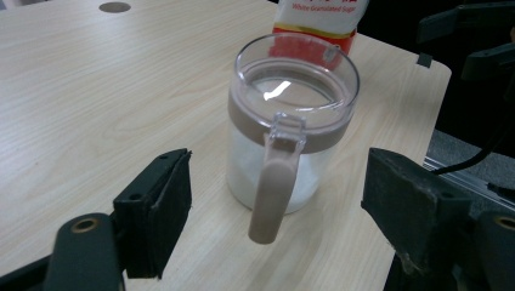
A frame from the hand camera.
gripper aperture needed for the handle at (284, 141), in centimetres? 1.8
